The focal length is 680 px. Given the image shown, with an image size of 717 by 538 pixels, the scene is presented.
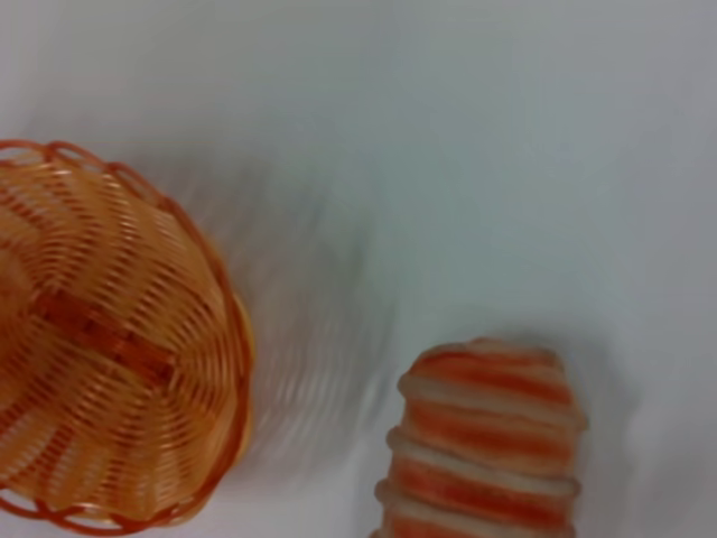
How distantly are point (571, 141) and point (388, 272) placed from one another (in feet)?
0.277

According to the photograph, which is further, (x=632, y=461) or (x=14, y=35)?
(x=14, y=35)

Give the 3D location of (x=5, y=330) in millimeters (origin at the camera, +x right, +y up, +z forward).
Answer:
(-159, -26, 301)

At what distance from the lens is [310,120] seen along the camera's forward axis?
29.3cm

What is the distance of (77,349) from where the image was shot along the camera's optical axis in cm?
29.6

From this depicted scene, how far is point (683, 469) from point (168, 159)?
24.3 cm

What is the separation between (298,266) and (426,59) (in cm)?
10.0

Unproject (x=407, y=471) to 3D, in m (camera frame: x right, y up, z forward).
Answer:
(0.013, -0.065, 0.222)

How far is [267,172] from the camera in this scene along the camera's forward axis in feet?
0.967

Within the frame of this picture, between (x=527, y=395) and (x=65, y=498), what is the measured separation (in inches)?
7.24

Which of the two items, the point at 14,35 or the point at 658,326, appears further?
the point at 14,35

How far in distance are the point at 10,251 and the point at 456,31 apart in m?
0.218

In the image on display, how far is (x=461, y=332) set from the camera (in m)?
0.253

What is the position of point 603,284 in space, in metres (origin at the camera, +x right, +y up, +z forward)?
(0.083, -0.005, 0.239)

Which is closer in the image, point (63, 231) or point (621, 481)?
point (621, 481)

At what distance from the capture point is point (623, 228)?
0.240 metres

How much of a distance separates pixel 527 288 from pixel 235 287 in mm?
121

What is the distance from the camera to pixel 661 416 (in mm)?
226

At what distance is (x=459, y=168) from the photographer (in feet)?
0.869

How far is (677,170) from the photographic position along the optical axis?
237 mm

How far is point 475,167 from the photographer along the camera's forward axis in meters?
0.263
